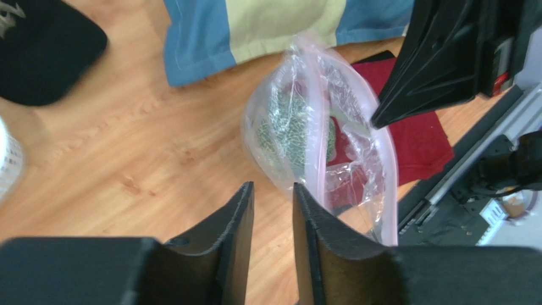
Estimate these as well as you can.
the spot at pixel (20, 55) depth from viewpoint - 0.366 m.
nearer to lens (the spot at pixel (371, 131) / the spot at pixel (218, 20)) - The spot at pixel (371, 131).
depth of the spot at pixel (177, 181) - 0.411 m.
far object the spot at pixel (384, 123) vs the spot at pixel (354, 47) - The spot at pixel (354, 47).
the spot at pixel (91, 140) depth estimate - 0.396 m.
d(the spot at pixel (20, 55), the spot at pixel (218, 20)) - 0.270 m.
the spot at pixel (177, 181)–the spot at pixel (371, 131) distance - 0.293 m.
